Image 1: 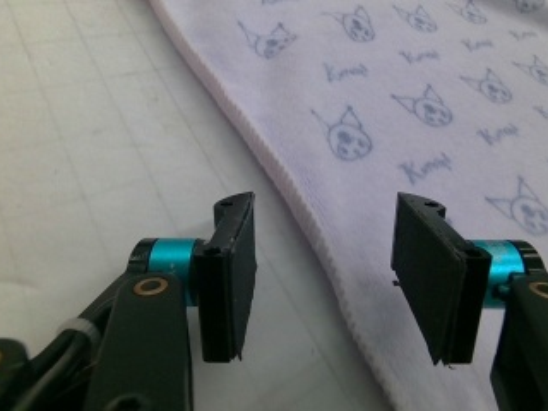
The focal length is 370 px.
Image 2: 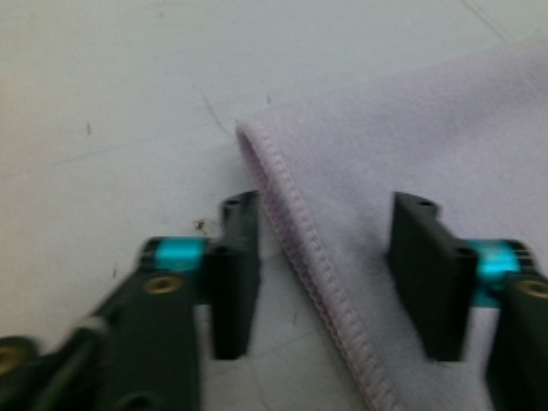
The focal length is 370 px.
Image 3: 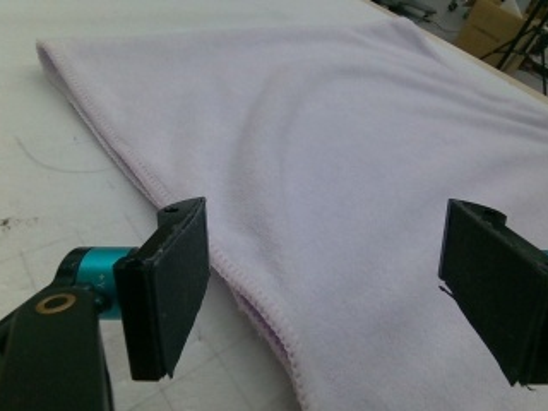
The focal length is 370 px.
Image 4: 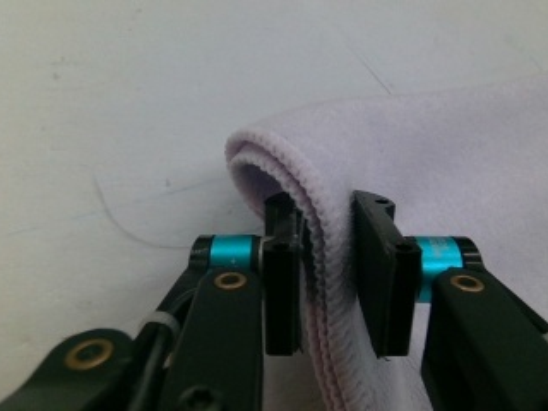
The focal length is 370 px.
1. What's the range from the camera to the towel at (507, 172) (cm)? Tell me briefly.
The depth at the towel at (507, 172) is 17.8 cm.
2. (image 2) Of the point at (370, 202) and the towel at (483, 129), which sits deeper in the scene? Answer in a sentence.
Of the pair the point at (370, 202) and the towel at (483, 129), the one farther out is the towel at (483, 129).
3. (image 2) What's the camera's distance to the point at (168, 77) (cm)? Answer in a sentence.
From where the picture was taken, the point at (168, 77) is about 15.0 cm away.
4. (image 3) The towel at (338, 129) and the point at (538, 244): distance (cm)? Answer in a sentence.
The actual distance between the towel at (338, 129) and the point at (538, 244) is close to 14.3 cm.
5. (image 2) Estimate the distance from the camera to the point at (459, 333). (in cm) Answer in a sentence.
Seen from the camera, the point at (459, 333) lies at a depth of 7.0 cm.
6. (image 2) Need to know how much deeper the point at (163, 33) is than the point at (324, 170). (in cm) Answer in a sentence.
The front-to-back separation from the point at (324, 170) back to the point at (163, 33) is 6.2 cm.
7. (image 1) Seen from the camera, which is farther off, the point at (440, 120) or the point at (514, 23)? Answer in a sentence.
For the point at (440, 120) versus the point at (514, 23), the deeper object is the point at (514, 23).
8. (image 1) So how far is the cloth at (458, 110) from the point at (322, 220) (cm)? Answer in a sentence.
The direct distance between the cloth at (458, 110) and the point at (322, 220) works out to 11.9 cm.
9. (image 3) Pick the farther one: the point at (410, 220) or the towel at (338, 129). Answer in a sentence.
Of the point at (410, 220) and the towel at (338, 129), the one farther from the camera is the towel at (338, 129).
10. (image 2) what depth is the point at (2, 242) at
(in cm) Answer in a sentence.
Along the camera's viewing axis, the point at (2, 242) is 11.0 cm out.
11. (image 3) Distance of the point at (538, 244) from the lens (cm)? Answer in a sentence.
The point at (538, 244) appears at a camera distance of 21.4 cm.
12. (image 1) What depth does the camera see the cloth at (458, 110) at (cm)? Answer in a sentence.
The range from the camera to the cloth at (458, 110) is 18.0 cm.
